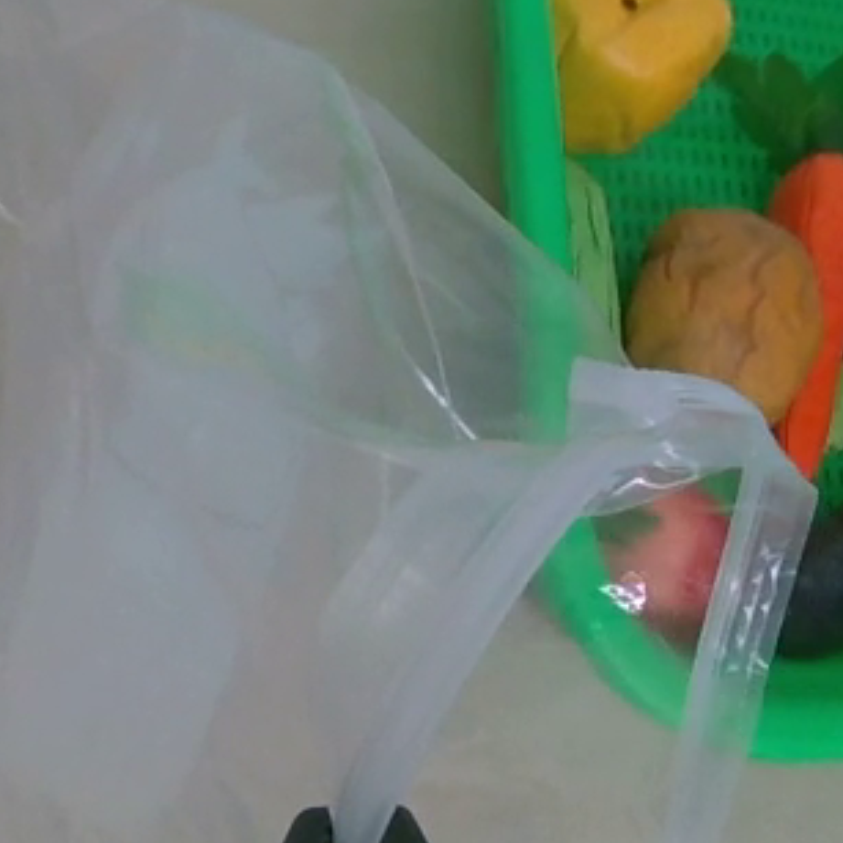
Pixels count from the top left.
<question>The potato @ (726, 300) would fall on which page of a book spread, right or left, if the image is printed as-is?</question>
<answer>right</answer>
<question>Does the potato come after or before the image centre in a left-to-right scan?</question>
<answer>after</answer>
